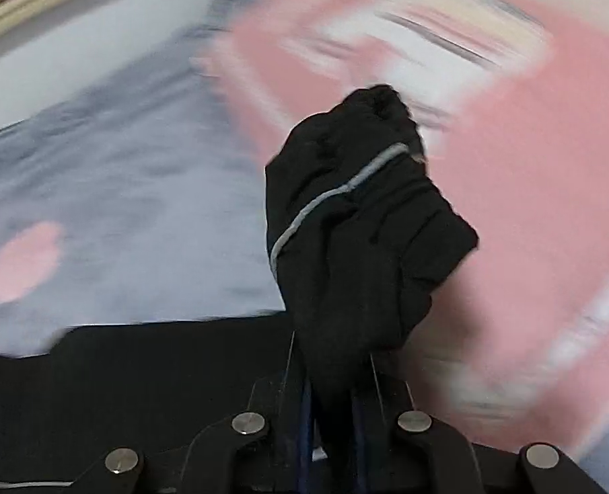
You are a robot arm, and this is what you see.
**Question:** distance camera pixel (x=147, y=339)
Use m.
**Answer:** 0.291 m

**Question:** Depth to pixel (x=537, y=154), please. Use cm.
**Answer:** 24.0 cm

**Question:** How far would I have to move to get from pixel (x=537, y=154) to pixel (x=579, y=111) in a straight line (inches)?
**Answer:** 2.2 in

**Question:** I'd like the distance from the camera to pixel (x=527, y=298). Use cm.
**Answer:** 21.7 cm

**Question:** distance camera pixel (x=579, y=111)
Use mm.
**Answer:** 239 mm

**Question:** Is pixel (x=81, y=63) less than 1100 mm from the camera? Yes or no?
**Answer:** yes

